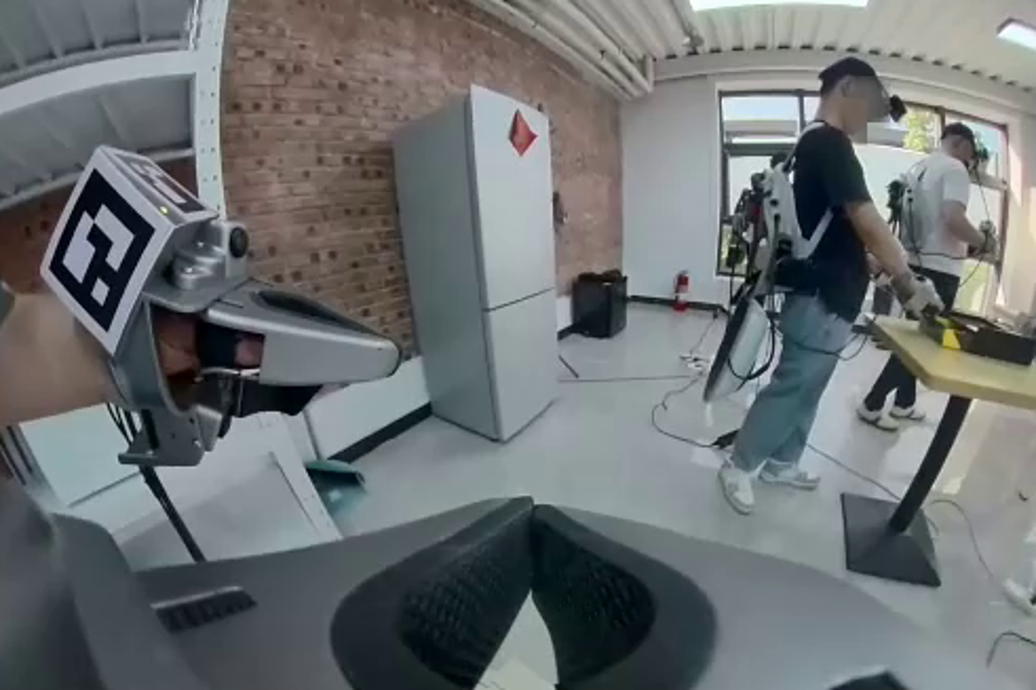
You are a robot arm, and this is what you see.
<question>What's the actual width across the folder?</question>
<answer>I can't see the folder here.</answer>
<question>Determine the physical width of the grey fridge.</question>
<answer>Probably around 27.7 inches.</answer>
